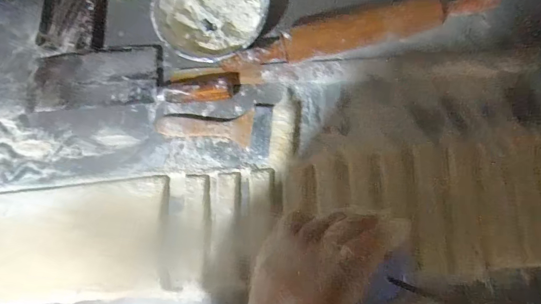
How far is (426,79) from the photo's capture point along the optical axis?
1.523ft

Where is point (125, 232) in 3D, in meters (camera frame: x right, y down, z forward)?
(-0.197, 0.110, 0.492)

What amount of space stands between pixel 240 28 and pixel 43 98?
0.301 metres

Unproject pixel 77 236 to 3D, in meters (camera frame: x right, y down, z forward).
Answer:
(-0.263, 0.116, 0.496)

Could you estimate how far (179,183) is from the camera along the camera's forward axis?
0.486m

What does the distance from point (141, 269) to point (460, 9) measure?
0.560m

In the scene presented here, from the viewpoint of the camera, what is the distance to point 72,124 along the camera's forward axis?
1.687 feet

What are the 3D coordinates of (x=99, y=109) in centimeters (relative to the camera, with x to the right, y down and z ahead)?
(-24.1, -6.1, 51.0)

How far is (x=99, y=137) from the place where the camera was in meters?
0.508

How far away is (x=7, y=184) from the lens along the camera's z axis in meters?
0.520

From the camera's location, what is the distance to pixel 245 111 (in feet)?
1.597

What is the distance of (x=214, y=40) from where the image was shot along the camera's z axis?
482mm

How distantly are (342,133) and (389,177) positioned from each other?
0.288ft

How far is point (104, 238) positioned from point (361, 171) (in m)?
0.362

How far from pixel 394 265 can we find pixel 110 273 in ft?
1.334

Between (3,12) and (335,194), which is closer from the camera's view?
(335,194)

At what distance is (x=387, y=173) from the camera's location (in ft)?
1.477

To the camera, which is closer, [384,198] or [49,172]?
[384,198]

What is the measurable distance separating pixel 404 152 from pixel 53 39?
52.9 centimetres

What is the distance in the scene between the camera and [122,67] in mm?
510
